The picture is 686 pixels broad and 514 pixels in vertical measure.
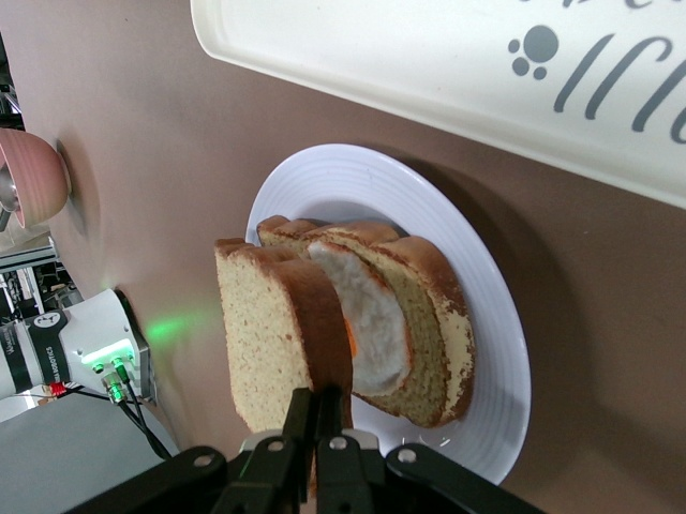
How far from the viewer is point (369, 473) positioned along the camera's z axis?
0.108 metres

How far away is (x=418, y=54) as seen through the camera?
0.666 ft

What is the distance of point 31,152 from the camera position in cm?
76.4

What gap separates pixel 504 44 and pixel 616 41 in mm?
42

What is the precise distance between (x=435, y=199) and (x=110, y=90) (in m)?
0.527

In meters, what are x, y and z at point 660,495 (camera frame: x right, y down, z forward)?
(0.135, 0.102, 0.177)

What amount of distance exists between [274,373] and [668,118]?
173mm

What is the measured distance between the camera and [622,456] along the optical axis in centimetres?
18.4

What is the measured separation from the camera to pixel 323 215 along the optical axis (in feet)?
0.810

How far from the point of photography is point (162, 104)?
42.9 centimetres

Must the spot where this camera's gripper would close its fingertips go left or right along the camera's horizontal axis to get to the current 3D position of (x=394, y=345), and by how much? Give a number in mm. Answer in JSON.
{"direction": "right", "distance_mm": 35}

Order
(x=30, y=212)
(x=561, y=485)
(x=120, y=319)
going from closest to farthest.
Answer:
(x=561, y=485), (x=120, y=319), (x=30, y=212)

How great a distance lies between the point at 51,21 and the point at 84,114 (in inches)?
5.83

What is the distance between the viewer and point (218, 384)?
0.526m

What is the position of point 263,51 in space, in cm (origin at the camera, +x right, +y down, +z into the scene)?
(-5.8, -14.5, 28.9)

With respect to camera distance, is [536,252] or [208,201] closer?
[536,252]

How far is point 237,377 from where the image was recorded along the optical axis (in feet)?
0.704

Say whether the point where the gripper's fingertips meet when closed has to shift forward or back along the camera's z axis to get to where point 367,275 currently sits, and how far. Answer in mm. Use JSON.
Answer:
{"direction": "forward", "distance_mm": 36}

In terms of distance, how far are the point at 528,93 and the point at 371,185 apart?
80mm

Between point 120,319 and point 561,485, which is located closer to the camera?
point 561,485

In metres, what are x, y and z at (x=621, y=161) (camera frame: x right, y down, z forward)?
(0.103, -0.037, 0.154)

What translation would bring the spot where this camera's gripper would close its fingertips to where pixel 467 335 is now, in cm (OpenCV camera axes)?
(6.5, -2.5, 2.0)

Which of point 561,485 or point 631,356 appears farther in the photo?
point 561,485

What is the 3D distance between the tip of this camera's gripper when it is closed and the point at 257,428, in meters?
0.054

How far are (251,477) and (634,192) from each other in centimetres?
16.4

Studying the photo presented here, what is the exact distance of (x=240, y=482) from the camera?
0.095 m

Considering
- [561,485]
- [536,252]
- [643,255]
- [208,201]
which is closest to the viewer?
[643,255]
